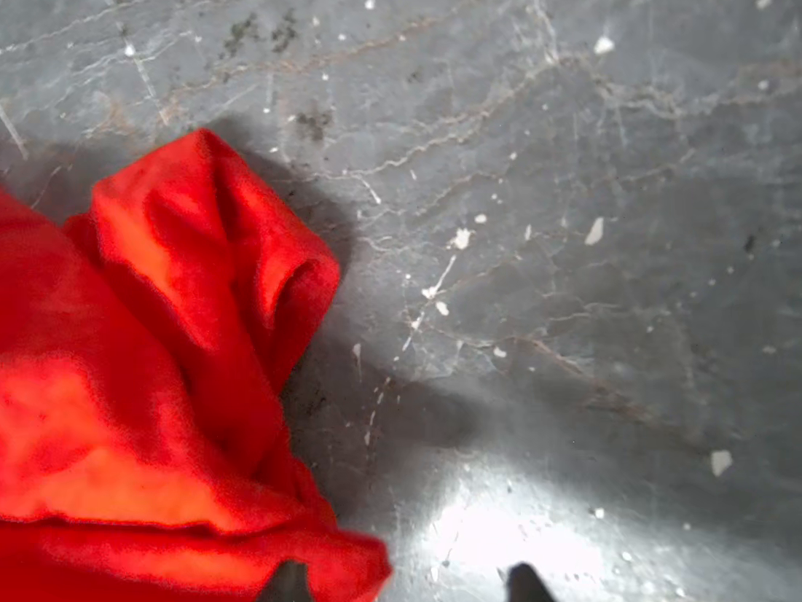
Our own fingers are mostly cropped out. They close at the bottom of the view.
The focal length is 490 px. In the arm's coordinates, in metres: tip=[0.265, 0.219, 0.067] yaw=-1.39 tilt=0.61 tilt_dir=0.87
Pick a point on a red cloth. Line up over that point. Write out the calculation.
Red cloth: pixel (25, 490)
Where the gripper would land: (480, 480)
Error right in the image: about -0.093 m
Error up in the image: about 0.009 m, after correcting for the viewing angle (in raw pixels, the point is below the landing spot)
Image right, in the arm's axes = (cos(yaw), sin(yaw)) = (cos(-1.39), sin(-1.39)) = (0.180, -0.984)
Image up, in the arm's axes = (-sin(yaw), cos(yaw)) = (0.984, 0.180)
Move = error right * image right + error up * image up = -0.093 * (0.180, -0.984) + 0.009 * (0.984, 0.180) = (-0.008, 0.093) m
New position = tip + move = (0.265, 0.219) + (-0.008, 0.093) = (0.257, 0.312) m
Length of the move = sqrt((-0.008)^2 + 0.093^2) = 0.093 m
Lined up before the move (within 0.02 m)? 0.093 >= 0.02, so no
